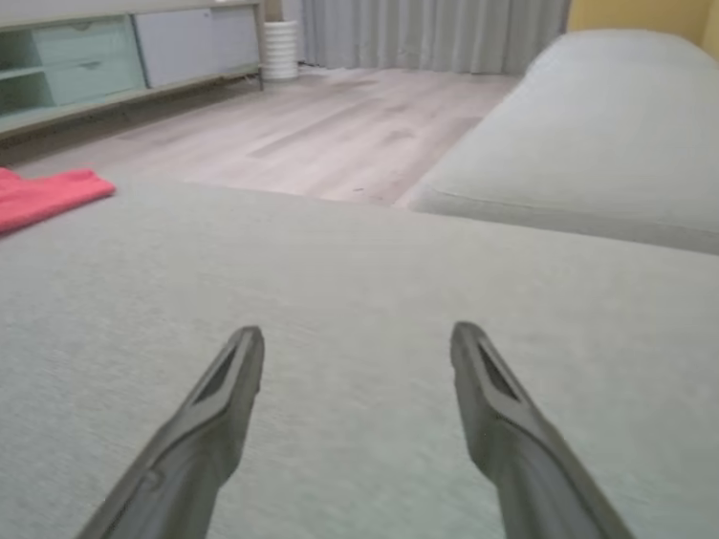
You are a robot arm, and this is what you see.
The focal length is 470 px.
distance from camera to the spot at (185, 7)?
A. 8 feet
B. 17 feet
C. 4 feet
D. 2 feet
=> A
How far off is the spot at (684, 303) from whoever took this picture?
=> 1 foot
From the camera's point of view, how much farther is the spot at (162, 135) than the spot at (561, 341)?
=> 6 feet
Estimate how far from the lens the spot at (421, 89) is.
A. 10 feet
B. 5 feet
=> A
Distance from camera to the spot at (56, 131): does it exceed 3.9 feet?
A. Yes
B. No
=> A
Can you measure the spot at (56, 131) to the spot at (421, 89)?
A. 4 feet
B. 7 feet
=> B
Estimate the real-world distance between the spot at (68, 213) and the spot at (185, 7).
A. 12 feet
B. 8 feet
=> B
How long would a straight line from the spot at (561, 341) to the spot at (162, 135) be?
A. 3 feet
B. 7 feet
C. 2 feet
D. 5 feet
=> B
